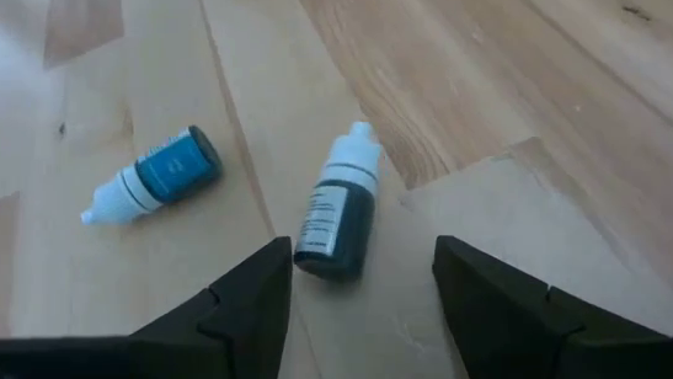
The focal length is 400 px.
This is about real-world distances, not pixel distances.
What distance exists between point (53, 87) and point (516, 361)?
0.23 meters

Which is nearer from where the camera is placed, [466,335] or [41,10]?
[466,335]

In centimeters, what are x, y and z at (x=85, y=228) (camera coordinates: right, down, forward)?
(-9.3, 1.4, 14.5)

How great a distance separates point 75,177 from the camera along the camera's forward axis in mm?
159

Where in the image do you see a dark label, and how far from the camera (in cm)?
(338, 211), 10.7 cm

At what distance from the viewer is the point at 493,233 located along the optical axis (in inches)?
4.45

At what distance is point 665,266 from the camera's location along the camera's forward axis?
0.10 metres

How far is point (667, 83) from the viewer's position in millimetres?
124

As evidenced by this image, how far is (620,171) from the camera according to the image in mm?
114

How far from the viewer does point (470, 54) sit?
14.7 centimetres

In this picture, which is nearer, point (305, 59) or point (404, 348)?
point (404, 348)

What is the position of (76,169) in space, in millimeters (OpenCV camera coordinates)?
(-107, -8, 161)

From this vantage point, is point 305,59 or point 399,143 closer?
point 399,143

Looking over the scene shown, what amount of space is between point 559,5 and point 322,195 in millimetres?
118

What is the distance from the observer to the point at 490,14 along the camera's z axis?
0.15 meters

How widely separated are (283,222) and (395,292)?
0.04 meters

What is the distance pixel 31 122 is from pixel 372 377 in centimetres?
19.0

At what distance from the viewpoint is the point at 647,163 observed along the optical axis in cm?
11.4
